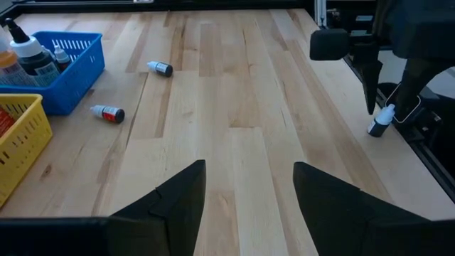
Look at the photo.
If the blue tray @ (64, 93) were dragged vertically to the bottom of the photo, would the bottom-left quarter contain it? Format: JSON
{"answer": "yes"}
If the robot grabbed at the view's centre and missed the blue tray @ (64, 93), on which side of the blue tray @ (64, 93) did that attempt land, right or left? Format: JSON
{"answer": "right"}
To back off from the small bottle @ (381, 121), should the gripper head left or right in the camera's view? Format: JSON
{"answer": "left"}
